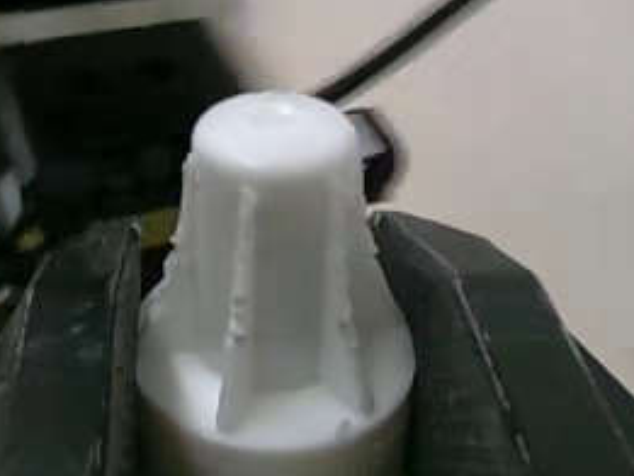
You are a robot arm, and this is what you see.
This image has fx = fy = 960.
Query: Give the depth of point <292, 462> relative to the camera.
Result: 0.079 m
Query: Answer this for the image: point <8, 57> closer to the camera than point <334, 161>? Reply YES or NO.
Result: NO
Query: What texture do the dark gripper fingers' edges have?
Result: Scuffed, with pale worn lines
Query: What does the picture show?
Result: A white, tapered plastic piece with raised ribs sits between two dark gripper fingers, with a blurry dark object, a black cable and a pale surface behind it.
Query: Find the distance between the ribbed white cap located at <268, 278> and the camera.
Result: 0.077 m
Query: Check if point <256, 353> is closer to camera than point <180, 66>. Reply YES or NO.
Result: YES
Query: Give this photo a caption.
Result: A robot gripper holds a white ribbed plastic part up close.
